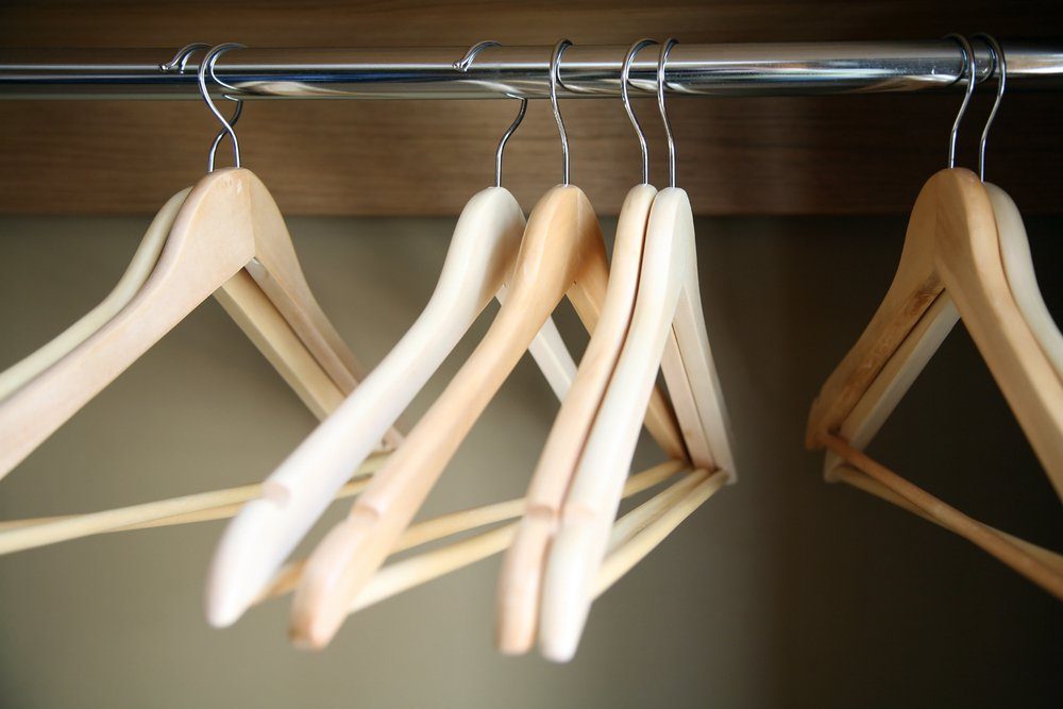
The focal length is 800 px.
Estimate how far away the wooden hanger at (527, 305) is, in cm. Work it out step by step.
Opposite edges: (562, 57), (291, 621)
Real span ≈ 27.5 cm
Apparent span = √((562 - 291)² + (621 - 57)²) = 626 px
Distance = focal length × real span / apparent span = 800 × 27.5 / 626 = 35.1 cm
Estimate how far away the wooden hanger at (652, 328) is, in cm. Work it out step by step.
Opposite edges: (672, 38), (539, 637)
Real span ≈ 27.0 cm
Apparent span = √((672 - 539)² + (637 - 38)²) = 614 px
Distance = focal length × real span / apparent span = 800 × 27.0 / 614 = 35.2 cm
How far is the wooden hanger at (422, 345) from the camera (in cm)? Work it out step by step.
Opposite edges: (515, 197), (213, 628)
Real span ≈ 23.0 cm
Apparent span = √((515 - 213)² + (628 - 197)²) = 526 px
Distance = focal length × real span / apparent span = 800 × 23.0 / 526 = 35.0 cm
